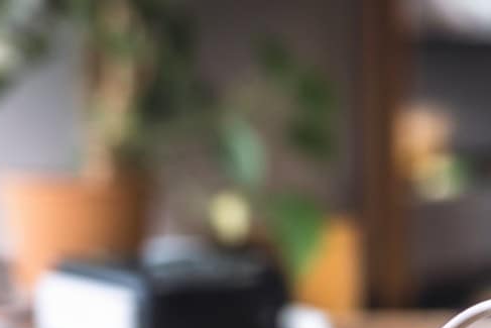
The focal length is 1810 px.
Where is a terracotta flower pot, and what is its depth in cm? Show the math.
Position in the image: (70, 219)
Edges: (7, 227), (147, 210)
Size in pixels = sqrt((147 - 7)^2 + (227 - 210)^2) = 141 px
True size ≈ 14.1 cm
Depth = focal length * true size / size in pixels = 1810 * 14.1 / 141 = 181.0 cm
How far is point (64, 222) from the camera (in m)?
1.794
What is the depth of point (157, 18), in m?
2.105
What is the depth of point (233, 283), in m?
1.124
